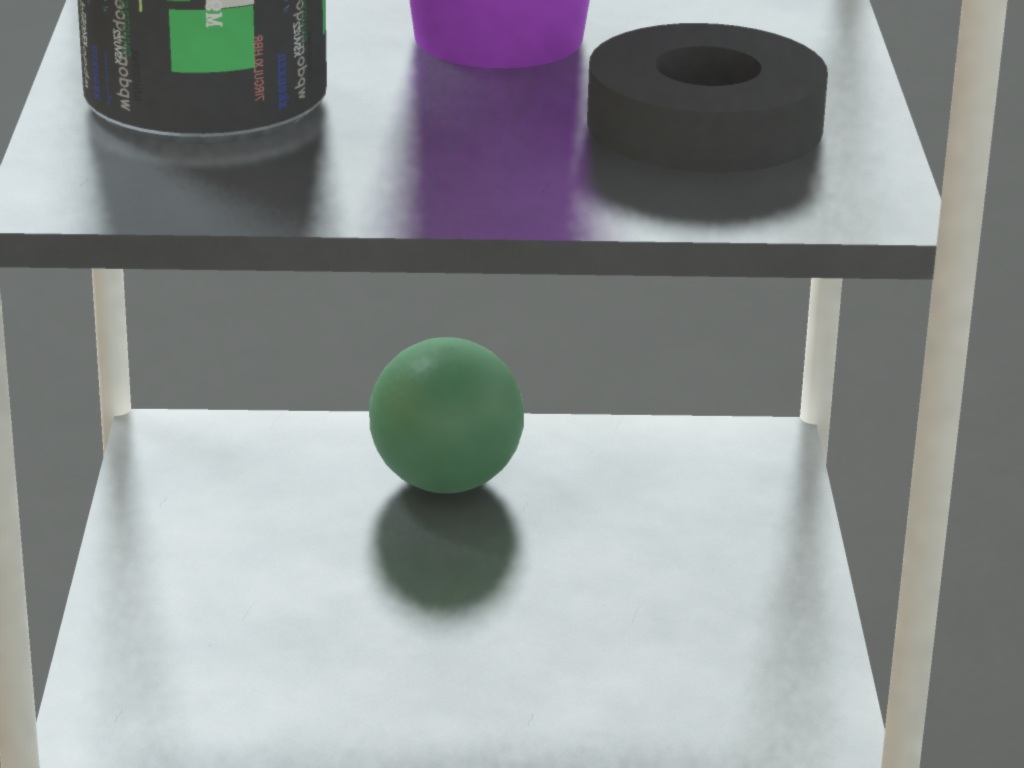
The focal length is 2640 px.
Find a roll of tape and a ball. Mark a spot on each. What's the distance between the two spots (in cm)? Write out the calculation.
Roll of tape: pixel (706, 97), depth ≈ 77.0 cm
Ball: pixel (446, 415), depth ≈ 93.5 cm
Offset in the image plane ≈ 12.4 cm
Depth offset = 93.5 - 77.0 = 16.5 cm
Total distance = √(offset in the image plane² + depth offset²) = √(12.4² + 16.5²) = 20.6 cm
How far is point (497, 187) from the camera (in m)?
0.758
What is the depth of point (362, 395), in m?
1.441
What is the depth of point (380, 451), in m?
0.955
